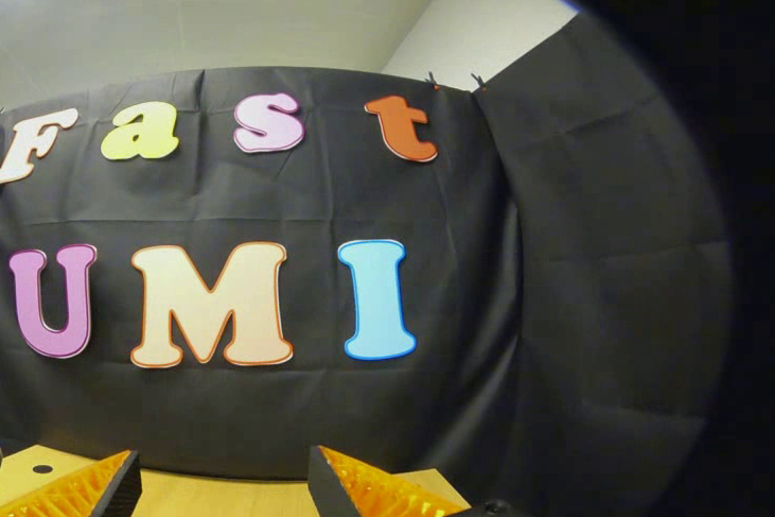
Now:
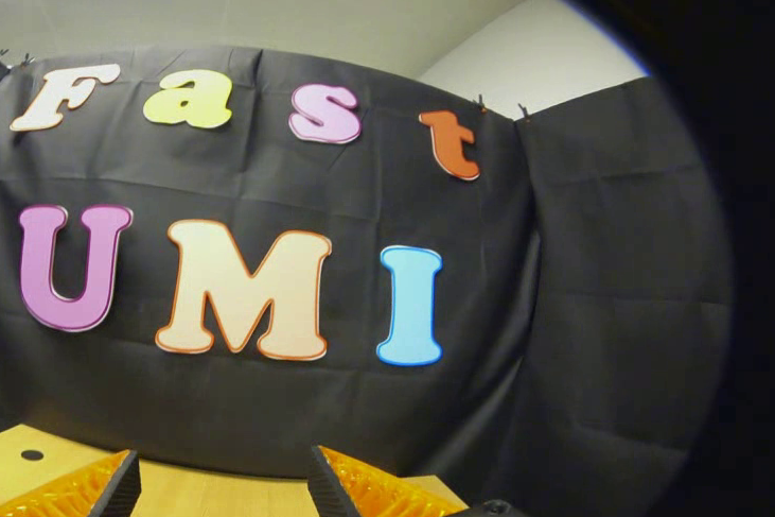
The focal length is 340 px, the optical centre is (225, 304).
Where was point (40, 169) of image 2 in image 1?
[20, 217]
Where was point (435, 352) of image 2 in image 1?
[409, 342]
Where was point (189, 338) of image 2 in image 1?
[160, 354]
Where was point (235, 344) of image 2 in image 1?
[203, 355]
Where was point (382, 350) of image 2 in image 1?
[350, 347]
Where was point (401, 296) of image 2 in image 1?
[364, 290]
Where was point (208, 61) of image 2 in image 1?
[154, 91]
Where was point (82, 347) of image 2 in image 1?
[73, 371]
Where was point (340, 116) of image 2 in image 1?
[283, 122]
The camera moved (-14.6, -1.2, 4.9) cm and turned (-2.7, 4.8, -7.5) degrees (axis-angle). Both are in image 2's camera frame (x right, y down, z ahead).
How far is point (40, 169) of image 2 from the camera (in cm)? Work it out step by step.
Match in image 1: (20, 217)
Lens distortion: too large to triangulate
Depth ≈ 72.6 cm
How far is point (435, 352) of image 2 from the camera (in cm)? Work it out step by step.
Match in image 1: (409, 342)
Lens distortion: too large to triangulate
Depth ≈ 70.3 cm
